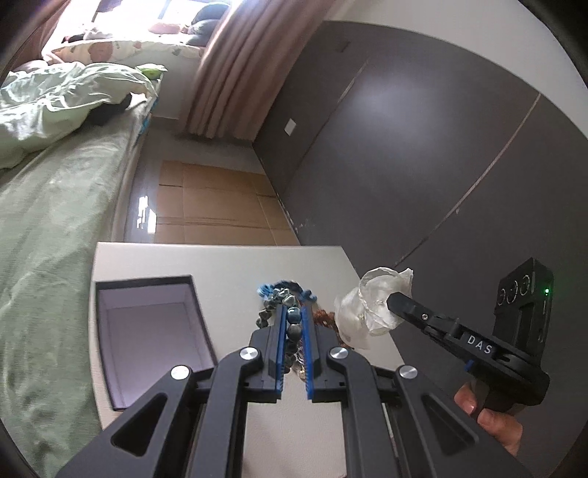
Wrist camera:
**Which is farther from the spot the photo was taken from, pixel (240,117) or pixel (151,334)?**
Pixel (240,117)

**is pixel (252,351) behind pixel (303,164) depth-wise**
No

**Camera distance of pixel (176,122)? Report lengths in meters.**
1.258 m

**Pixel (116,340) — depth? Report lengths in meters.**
0.168 m

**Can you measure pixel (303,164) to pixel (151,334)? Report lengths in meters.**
1.115 m

